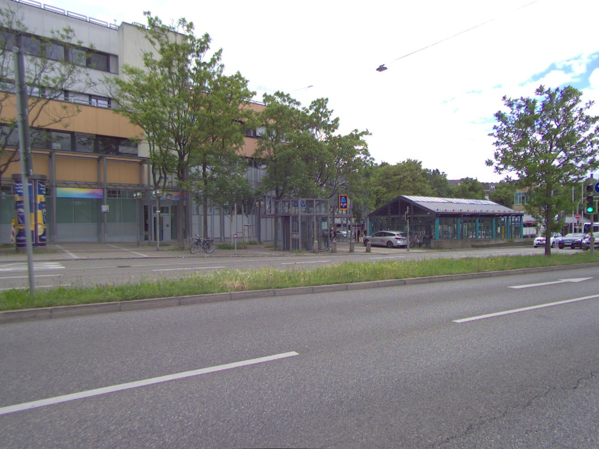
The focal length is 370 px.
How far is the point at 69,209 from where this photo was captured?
28318 mm

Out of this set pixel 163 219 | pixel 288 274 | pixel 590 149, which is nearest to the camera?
pixel 288 274

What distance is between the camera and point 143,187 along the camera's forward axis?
3197 cm

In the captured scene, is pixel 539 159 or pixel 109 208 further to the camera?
pixel 109 208

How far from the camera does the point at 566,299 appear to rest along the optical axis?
7.90 meters

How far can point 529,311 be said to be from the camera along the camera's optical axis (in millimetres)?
6719

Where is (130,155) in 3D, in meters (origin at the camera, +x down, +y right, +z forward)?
(-5.26, -13.47, 28.79)

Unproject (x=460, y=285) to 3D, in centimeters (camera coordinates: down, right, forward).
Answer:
(147, 403, 949)

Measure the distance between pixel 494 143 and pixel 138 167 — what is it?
2680 centimetres

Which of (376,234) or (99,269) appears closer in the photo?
(99,269)

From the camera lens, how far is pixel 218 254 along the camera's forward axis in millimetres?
20861

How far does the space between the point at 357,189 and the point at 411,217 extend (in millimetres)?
7172

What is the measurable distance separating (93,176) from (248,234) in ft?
49.4

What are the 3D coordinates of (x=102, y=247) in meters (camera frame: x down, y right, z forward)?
(1.38, -12.18, 22.19)

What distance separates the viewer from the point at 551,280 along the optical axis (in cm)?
1074

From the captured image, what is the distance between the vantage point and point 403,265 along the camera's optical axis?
10694 millimetres

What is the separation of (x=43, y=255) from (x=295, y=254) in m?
13.1

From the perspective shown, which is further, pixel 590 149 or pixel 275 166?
pixel 275 166

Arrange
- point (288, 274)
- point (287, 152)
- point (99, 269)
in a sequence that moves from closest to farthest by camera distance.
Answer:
1. point (288, 274)
2. point (99, 269)
3. point (287, 152)

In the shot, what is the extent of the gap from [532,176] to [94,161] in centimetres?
2984

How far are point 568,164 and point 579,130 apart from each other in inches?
61.7

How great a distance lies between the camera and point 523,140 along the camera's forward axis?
52.1 ft

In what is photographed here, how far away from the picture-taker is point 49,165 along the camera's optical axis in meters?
27.2
